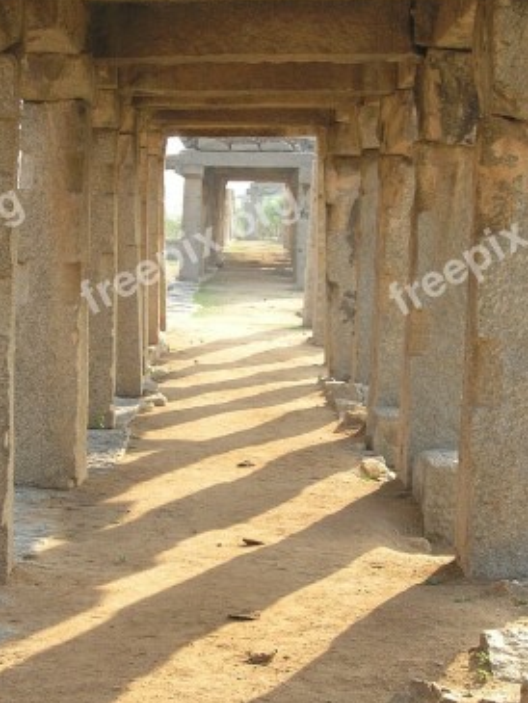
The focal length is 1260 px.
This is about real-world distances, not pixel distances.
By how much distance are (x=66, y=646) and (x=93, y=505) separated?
3682 millimetres

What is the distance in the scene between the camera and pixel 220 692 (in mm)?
6308

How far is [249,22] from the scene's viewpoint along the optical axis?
936 centimetres

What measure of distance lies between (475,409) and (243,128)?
11.9 m

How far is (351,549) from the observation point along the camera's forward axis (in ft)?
30.9

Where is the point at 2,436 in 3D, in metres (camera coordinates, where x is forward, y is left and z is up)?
(8.10, 1.68, -0.55)

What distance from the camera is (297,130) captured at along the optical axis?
62.9 feet

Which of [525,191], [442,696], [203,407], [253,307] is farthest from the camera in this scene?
[253,307]

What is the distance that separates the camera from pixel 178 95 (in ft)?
45.1

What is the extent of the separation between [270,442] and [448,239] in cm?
455

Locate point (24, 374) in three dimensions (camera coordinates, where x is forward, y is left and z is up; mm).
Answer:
(10484, 2001, -193)

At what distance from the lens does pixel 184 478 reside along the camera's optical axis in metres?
12.1

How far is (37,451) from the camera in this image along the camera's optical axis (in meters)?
10.8

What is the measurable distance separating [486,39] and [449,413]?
3935 mm

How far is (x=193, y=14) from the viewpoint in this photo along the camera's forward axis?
957cm

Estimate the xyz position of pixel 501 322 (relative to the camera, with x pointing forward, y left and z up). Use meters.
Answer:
(7.96, -1.49, 0.18)

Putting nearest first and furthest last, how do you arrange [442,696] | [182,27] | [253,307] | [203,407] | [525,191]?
1. [442,696]
2. [525,191]
3. [182,27]
4. [203,407]
5. [253,307]

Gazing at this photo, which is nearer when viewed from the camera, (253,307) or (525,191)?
(525,191)

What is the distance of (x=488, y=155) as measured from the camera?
7.81m

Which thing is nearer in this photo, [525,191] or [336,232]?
[525,191]

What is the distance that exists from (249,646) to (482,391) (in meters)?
2.21

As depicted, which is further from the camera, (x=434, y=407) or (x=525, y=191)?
(x=434, y=407)

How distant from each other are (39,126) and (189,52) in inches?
61.5
